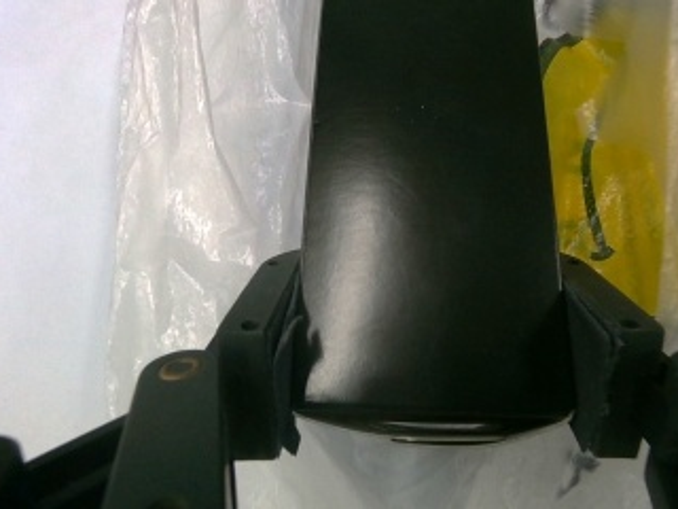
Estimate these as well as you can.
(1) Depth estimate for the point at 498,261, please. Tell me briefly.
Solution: About 3.3 in from the camera.
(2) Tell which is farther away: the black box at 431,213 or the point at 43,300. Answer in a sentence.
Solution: The point at 43,300 is farther.
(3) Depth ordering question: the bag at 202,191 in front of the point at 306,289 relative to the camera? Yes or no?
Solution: No
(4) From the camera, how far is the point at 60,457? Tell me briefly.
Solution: Approximately 2.5 in.
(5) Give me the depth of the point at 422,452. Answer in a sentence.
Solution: It's roughly 4.5 in from the lens.
